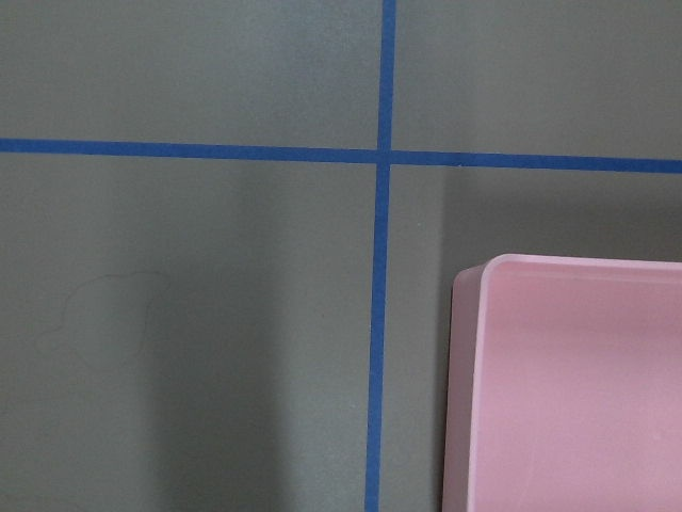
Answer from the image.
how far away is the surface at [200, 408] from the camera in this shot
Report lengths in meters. The camera is 0.360 m from the surface at [200, 408].
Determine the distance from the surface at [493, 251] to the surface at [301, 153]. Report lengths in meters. Estimated: 0.160 m.
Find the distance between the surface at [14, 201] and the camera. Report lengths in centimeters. It's roughly 36.0 cm from the lens.
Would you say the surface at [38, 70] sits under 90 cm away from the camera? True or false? True.
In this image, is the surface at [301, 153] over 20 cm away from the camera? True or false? True.
